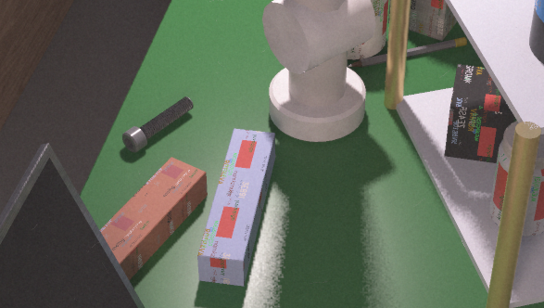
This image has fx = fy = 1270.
Straight-line distance, the bolt at [155, 125] to the pencil at [413, 52]: one foot.
The box at [236, 208] has a depth from the camera of four feet.
From the look of it, the pencil at [413, 52] is five feet from the camera.
The range from the camera to pixel [338, 86] is four feet.
Looking through the camera, the bolt at [155, 125] is about five feet away.
Pixel [25, 180] has a depth from the camera of three feet.
